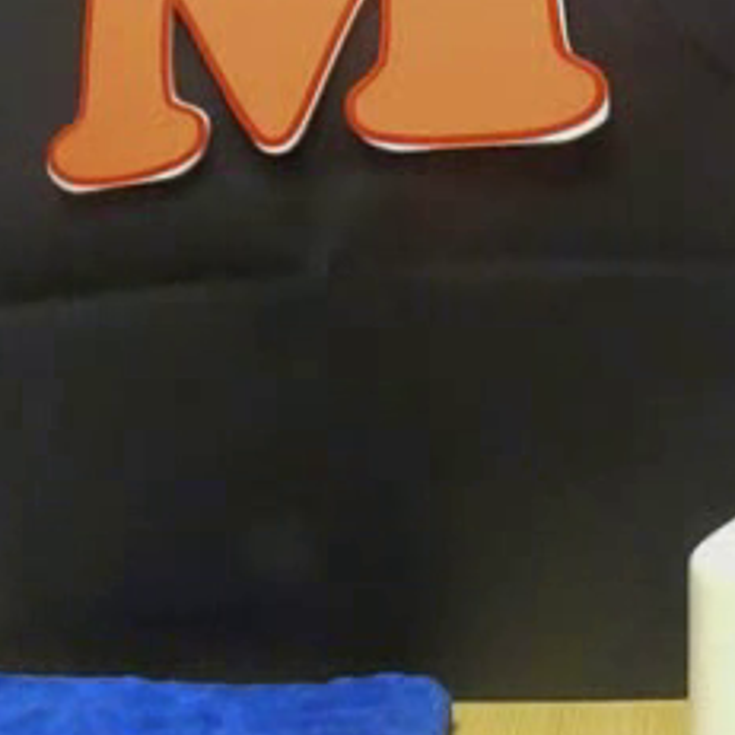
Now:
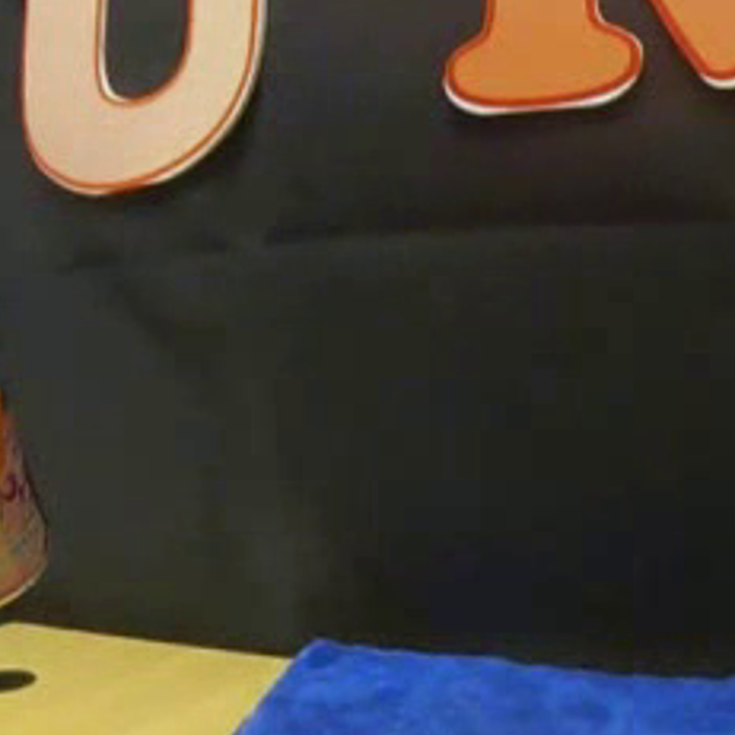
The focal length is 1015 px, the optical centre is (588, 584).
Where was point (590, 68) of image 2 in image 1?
[164, 144]
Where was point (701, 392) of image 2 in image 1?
[275, 428]
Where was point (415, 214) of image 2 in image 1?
[30, 284]
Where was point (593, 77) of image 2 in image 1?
[167, 152]
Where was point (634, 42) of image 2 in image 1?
[201, 116]
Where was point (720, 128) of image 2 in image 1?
[278, 188]
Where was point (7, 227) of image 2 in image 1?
out of view
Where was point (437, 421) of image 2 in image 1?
[63, 468]
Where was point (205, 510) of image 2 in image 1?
out of view
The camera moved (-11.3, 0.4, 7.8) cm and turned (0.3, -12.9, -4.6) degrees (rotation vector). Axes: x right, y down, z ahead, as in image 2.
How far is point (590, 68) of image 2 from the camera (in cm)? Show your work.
Match in image 1: (164, 144)
Lens distortion: too large to triangulate
Depth by eye ≈ 52.1 cm
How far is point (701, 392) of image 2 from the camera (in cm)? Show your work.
Match in image 1: (275, 428)
Lens distortion: too large to triangulate
Depth by eye ≈ 57.7 cm
